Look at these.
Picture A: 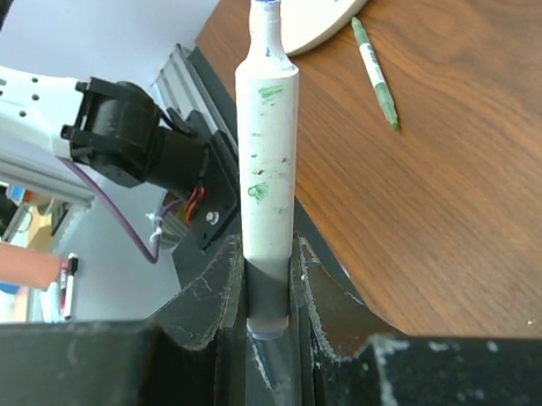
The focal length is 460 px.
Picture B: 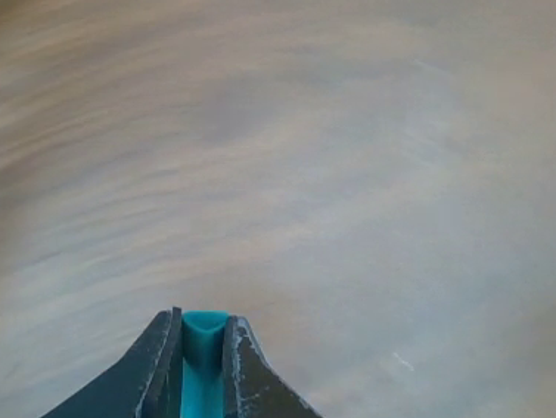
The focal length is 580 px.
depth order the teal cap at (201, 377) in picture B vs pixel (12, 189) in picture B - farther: pixel (12, 189) in picture B
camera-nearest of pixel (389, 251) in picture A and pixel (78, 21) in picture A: pixel (389, 251) in picture A
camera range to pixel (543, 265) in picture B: 10.3 inches
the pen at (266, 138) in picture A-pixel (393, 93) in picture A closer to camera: the pen at (266, 138) in picture A
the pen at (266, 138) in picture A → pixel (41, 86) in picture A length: 14.6 inches
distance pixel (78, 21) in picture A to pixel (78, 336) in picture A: 28.0 inches
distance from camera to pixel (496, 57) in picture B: 10.7 inches
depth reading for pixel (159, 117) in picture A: 18.0 inches
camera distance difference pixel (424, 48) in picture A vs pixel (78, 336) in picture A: 11.6 inches
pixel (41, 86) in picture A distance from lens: 15.6 inches
